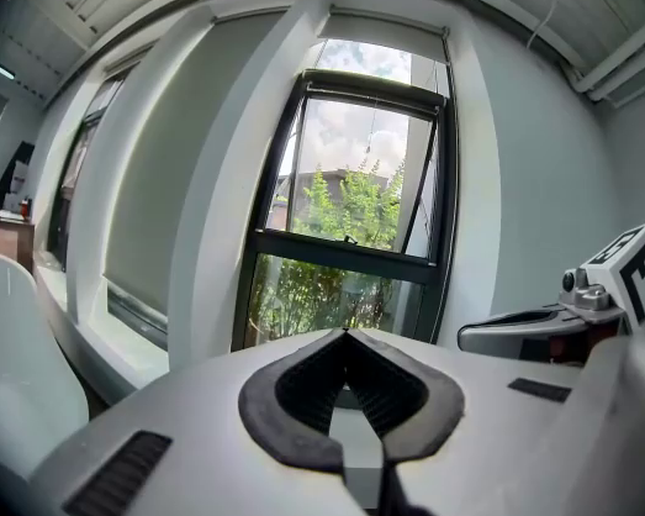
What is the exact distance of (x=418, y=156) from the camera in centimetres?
72.3

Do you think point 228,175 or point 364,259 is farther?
point 364,259

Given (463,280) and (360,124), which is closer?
(463,280)

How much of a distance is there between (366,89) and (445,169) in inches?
20.63

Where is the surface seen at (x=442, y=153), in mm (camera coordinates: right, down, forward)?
(501, -438, 621)

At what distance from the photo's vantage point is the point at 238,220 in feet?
1.906

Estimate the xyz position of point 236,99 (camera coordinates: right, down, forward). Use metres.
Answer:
(-0.268, -0.452, 0.418)

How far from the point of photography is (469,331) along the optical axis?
133mm

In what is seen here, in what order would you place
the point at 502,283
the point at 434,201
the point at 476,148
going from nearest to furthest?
1. the point at 502,283
2. the point at 476,148
3. the point at 434,201

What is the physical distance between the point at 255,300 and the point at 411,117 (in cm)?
115.9

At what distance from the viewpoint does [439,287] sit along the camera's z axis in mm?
614

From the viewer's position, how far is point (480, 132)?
0.431 metres

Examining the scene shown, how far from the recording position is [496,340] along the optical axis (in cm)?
10.2

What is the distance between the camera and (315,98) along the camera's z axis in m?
0.753

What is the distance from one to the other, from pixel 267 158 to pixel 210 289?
50.5 cm

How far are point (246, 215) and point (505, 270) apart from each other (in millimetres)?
810

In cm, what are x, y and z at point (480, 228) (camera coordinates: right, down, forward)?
(48.3, -8.0, 45.4)

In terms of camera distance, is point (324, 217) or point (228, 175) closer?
point (228, 175)

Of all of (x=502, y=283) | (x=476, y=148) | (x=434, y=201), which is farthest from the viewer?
(x=434, y=201)

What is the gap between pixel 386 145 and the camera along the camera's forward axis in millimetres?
731

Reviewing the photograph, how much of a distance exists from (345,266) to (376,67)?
114.3 centimetres

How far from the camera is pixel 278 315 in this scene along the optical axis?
0.841m

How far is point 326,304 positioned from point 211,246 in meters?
0.519
